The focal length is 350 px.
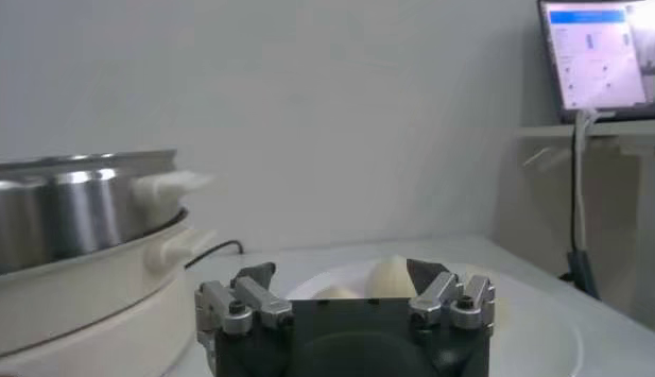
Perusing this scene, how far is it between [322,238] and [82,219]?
54.0 centimetres

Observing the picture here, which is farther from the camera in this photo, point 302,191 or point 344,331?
point 302,191

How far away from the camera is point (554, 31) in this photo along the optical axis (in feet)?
2.373

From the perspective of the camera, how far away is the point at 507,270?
57.2 cm

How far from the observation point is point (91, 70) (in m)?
0.674

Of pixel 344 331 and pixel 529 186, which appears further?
pixel 529 186

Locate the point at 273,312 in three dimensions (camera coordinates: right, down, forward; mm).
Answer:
(-22, 50, 141)

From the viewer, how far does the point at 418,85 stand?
0.755m

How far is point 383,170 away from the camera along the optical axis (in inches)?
30.44

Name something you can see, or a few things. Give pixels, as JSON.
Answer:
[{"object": "baozi", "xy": [388, 278]}]

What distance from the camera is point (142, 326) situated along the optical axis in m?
0.324

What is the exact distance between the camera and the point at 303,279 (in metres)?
0.584

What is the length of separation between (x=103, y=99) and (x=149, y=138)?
10.7 centimetres

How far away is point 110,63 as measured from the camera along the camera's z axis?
678 millimetres

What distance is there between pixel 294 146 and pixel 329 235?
0.209 meters

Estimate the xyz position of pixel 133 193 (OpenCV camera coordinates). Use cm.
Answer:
(-17.3, 0.5, 31.6)

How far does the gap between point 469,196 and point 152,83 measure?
2.339 feet
